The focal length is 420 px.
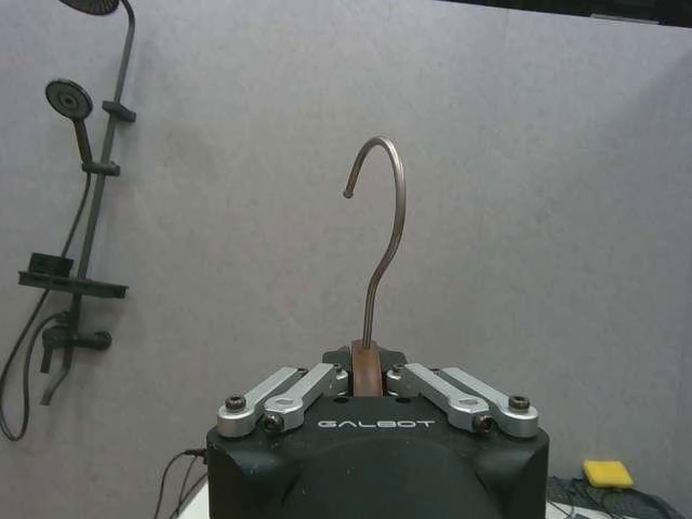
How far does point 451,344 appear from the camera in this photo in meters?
1.289

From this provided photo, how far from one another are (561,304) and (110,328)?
1.403 meters

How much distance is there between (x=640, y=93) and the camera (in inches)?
52.15

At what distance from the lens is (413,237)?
131.0 centimetres

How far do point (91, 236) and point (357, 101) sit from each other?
93.4cm

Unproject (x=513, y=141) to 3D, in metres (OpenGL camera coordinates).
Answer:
(0.541, 0.383, -1.329)

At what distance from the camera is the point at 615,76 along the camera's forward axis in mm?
1332

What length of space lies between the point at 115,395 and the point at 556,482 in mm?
1322

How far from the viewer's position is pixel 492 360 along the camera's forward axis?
1.282 m

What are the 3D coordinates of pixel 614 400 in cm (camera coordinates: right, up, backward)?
(82.1, -41.5, -126.0)

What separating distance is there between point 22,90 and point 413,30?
1.310 metres

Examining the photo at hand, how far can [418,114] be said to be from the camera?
134.6 centimetres

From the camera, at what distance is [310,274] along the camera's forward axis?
4.330 ft

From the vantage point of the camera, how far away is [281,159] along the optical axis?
1.351 m
